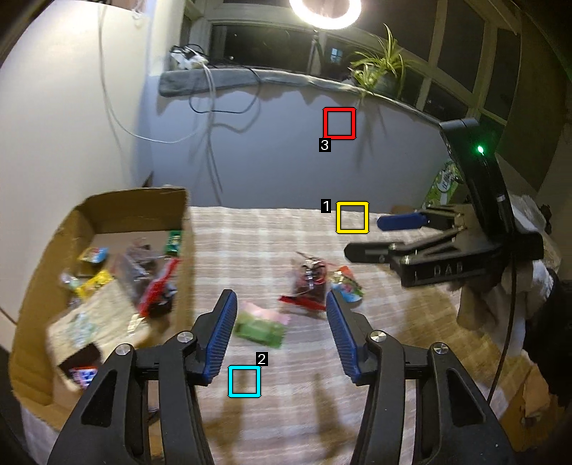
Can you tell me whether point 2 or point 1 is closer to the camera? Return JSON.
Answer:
{"estimate": "point 2"}
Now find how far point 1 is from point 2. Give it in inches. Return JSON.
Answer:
{"estimate_in": 10.9}
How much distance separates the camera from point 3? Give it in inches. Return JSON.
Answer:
{"estimate_in": 24.2}
